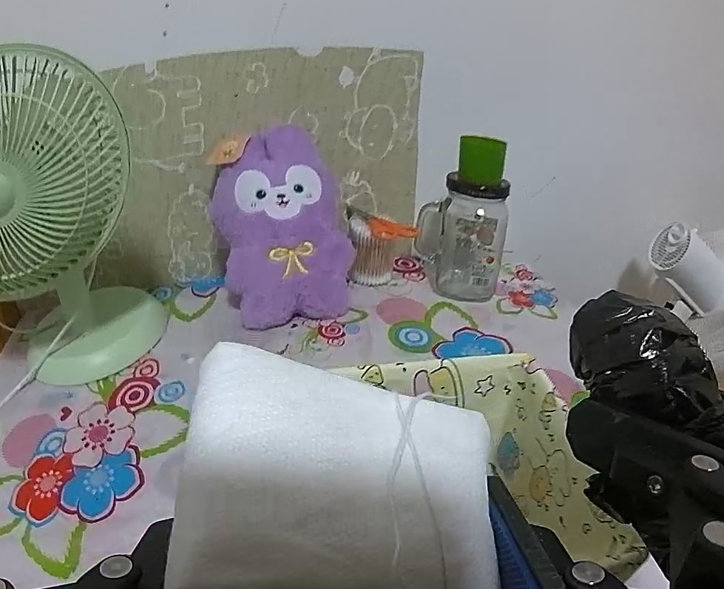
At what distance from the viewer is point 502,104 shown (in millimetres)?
561

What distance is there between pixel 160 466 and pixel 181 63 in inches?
16.39

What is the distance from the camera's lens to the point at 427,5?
0.472 m

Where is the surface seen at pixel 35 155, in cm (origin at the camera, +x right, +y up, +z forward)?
(-22.8, 10.8, 25.2)

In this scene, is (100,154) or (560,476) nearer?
(560,476)

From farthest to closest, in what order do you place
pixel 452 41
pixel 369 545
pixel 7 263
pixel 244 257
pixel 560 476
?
pixel 452 41
pixel 244 257
pixel 7 263
pixel 560 476
pixel 369 545

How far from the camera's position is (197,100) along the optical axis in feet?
1.512

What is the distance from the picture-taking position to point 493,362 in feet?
0.879

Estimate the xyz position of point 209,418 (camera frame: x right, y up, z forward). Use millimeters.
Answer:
(-32, -25, 88)

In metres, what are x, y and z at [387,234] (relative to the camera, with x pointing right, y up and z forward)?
(0.027, 0.065, 0.489)

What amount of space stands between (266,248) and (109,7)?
0.342 meters

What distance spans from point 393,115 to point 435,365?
38.0cm

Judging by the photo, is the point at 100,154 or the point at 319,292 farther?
the point at 319,292

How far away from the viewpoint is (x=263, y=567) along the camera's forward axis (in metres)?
0.065

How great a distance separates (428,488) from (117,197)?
0.337 m

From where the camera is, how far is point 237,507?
0.072 m

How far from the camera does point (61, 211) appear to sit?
281mm

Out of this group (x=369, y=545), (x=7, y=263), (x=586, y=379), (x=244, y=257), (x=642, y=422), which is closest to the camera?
(x=369, y=545)

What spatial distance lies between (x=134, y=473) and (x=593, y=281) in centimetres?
77.1

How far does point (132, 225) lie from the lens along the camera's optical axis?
0.504 meters

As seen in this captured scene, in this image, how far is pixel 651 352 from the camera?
0.103m

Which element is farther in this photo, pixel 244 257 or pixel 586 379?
pixel 244 257

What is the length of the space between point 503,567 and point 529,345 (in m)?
0.395
